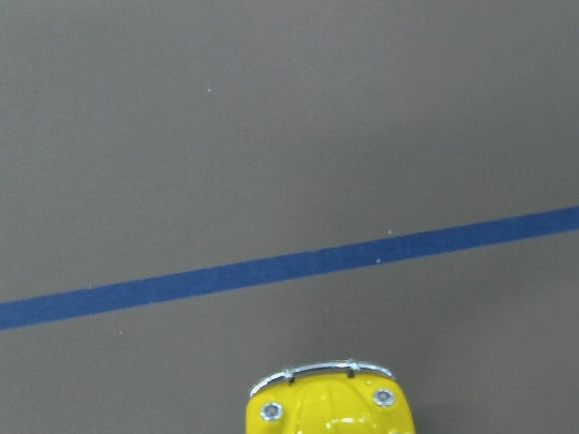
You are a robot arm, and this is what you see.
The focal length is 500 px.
The spot at pixel (343, 217) is how far from the camera?
A: 8 inches B: 18 inches
A
Checking: how far is the spot at pixel (343, 217) from the spot at pixel (165, 15)?
A: 16 inches B: 9 inches C: 5 inches D: 29 inches
C
Let me know the depth of the spot at pixel (206, 50).
A: 17 inches B: 9 inches C: 64 inches D: 33 inches
B
How far is the spot at pixel (171, 283) from me, looking through this camera?
A: 8 inches B: 4 inches
A
quick q: the spot at pixel (254, 429) under 2.7 inches from the cam?
A: No B: Yes
A
What depth would a depth sensor at the camera report for the spot at pixel (285, 68)?
A: 9 inches B: 18 inches C: 37 inches
A
Give me the range from the camera to the spot at pixel (165, 15).
A: 14 inches B: 5 inches C: 9 inches
C
